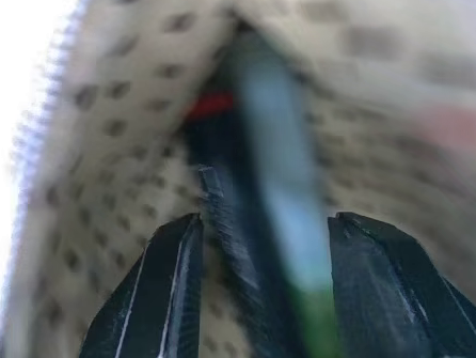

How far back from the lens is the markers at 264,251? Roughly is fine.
around 4 inches
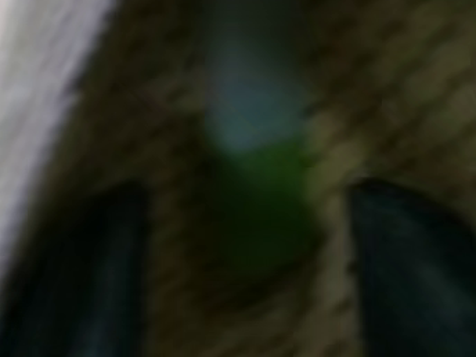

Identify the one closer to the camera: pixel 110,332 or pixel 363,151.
pixel 110,332
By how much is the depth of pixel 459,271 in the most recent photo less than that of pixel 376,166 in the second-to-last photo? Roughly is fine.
1 inch
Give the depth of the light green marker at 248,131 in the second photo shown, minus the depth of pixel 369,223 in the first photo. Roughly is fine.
1 inch
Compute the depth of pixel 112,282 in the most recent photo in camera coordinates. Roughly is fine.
around 3 inches
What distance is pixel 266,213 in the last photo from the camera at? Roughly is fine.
around 4 inches
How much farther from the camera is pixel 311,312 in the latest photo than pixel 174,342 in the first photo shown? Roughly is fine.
2 inches
